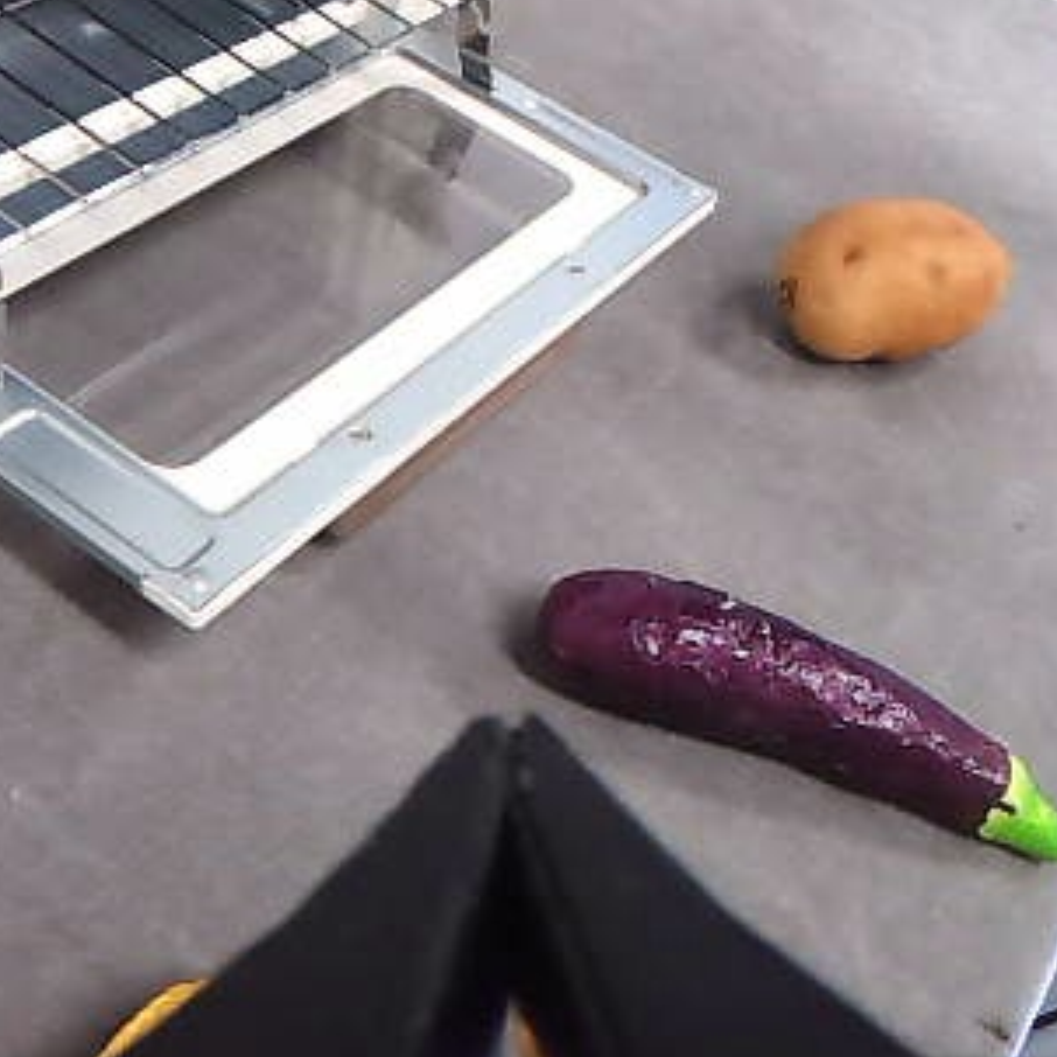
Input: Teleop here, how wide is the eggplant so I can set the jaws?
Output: Around 1.5 inches.
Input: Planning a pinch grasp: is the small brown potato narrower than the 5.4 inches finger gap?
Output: Yes.
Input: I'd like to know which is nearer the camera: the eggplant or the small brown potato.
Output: The eggplant.
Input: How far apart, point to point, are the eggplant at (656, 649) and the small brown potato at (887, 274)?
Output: Around 8.0 inches.
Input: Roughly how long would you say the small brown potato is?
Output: Around 3.4 inches.
